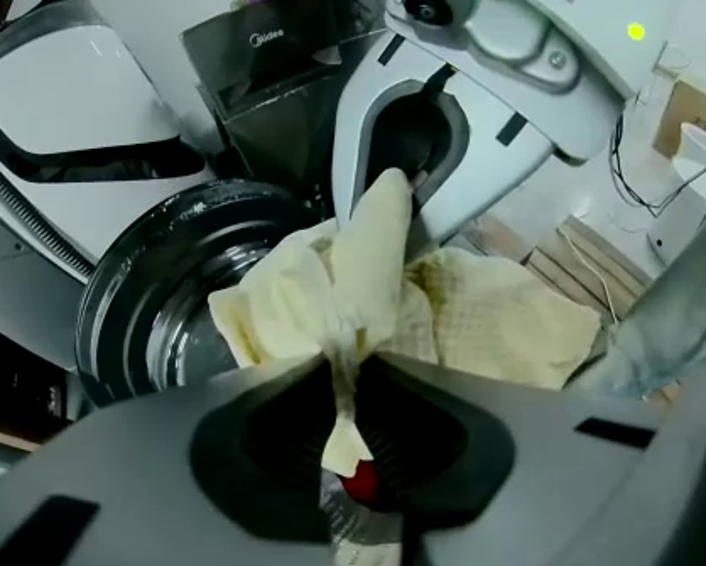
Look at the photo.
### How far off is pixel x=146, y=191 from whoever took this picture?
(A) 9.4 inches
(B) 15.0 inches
B

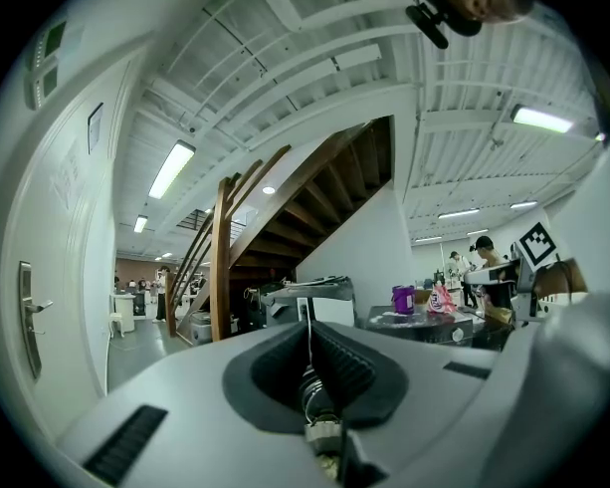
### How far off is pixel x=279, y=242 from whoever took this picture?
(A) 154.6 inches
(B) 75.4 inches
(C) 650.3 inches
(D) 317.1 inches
B

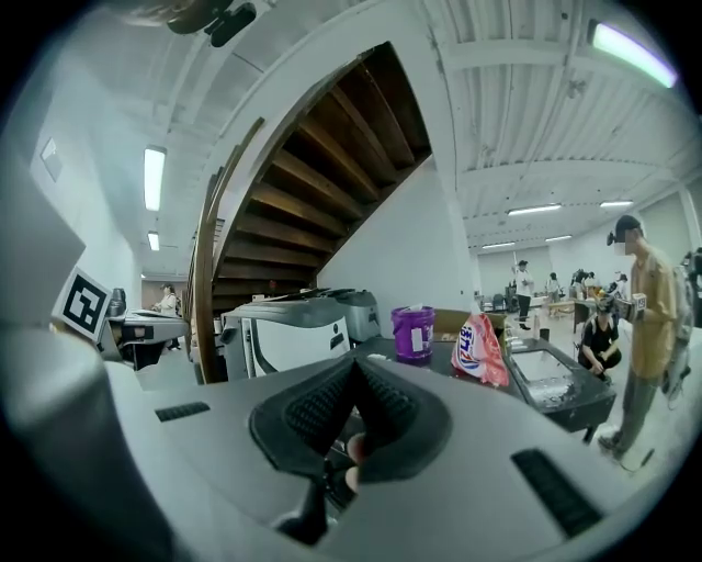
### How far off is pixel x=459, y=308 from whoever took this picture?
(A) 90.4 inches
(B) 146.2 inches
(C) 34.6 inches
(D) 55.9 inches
D

